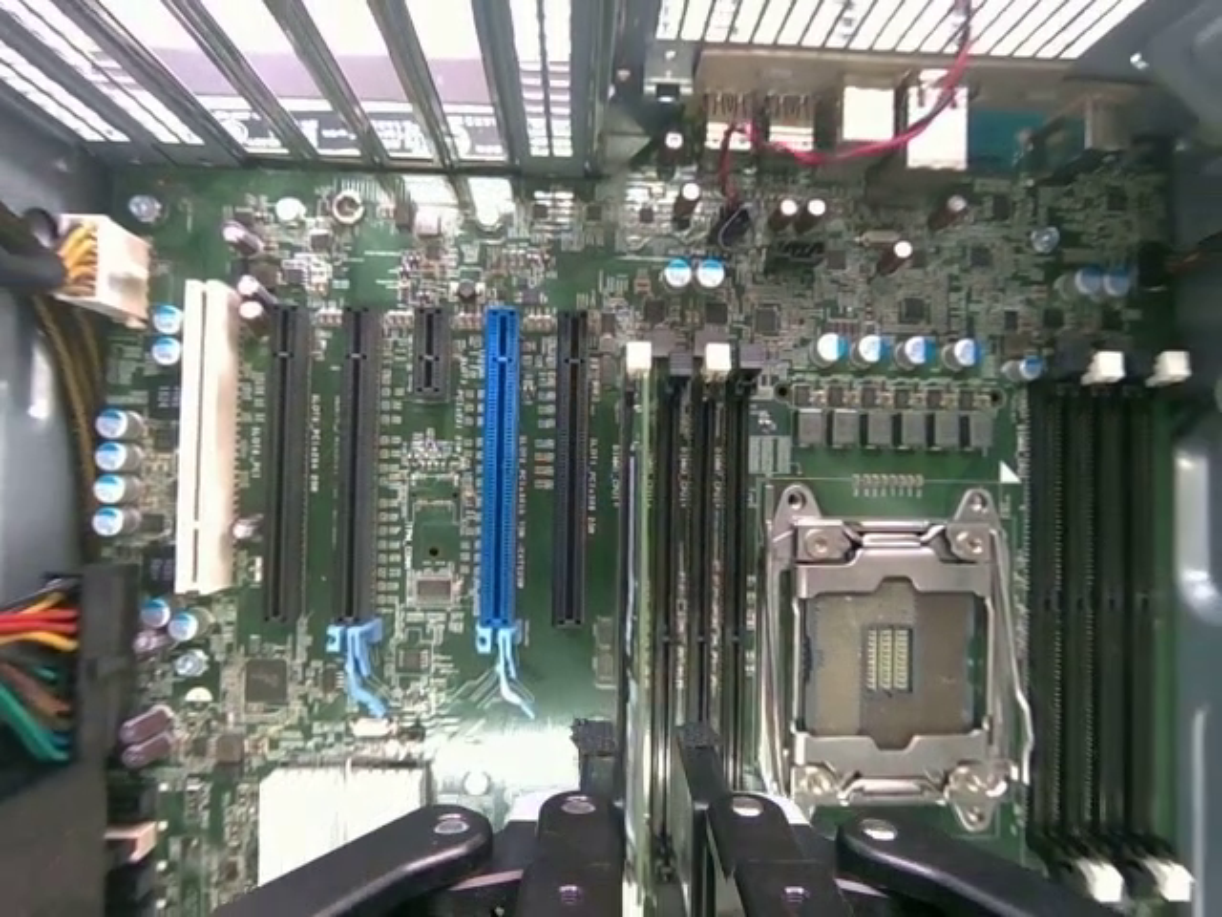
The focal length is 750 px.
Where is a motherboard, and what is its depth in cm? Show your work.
Pixel: (787, 463)
Edge pixels: (106, 543), (1165, 528)
Size in pixels = √((1165 − 106)² + (543 − 528)²) = 1059 px
Real size ≈ 31.6 cm
Depth = focal length × real size ÷ size in pixels = 750 × 31.6 ÷ 1059 = 22.4 cm
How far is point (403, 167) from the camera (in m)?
0.220
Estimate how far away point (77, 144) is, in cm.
20.7
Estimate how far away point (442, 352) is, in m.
0.214
